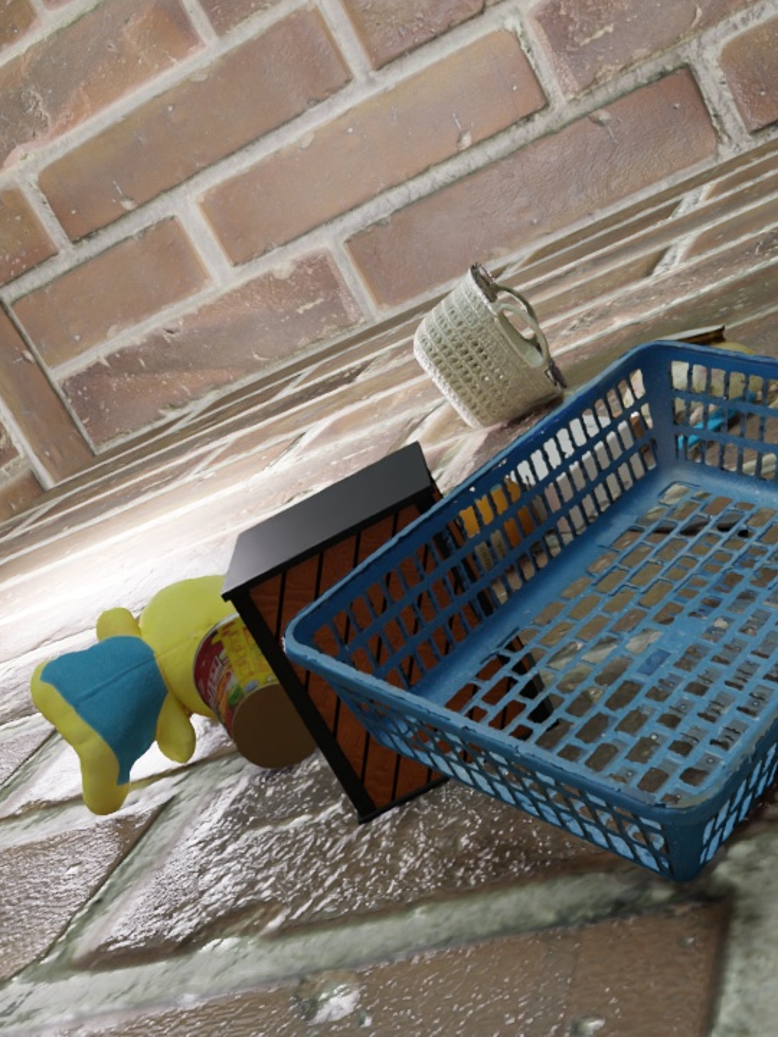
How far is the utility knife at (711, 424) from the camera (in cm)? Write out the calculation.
Edge pixels: (674, 400), (758, 400)
True size across the line of sight ≈ 7.5 cm
Size in the image = 758 − 674 = 84 px
Focal length ≈ 1320 px
Depth = focal length × true size / size in the image = 1320 × 7.5 / 84 = 117.9 cm
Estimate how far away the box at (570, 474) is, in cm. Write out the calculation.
Edge pixels: (537, 511), (640, 415)
True size across the line of sight ≈ 12.6 cm
Size in the image = √((640 − 537)² + (511 − 415)²) = 141 px
Depth = focal length × true size / size in the image = 1320 × 12.6 / 141 = 118.0 cm
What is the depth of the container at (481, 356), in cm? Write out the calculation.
Edge pixels: (467, 271), (562, 396)
True size across the line of sight ≈ 19.7 cm
Size in the image = √((562 − 467)² + (396 − 271)²) = 157 px
Depth = focal length × true size / size in the image = 1320 × 19.7 / 157 = 165.6 cm
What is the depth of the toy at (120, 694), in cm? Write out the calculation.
Edge pixels: (37, 710), (234, 608)
True size across the line of sight ≈ 18.2 cm
Size in the image = √((234 − 37)² + (710 − 608)²) = 222 px
Depth = focal length × true size / size in the image = 1320 × 18.2 / 222 = 108.2 cm
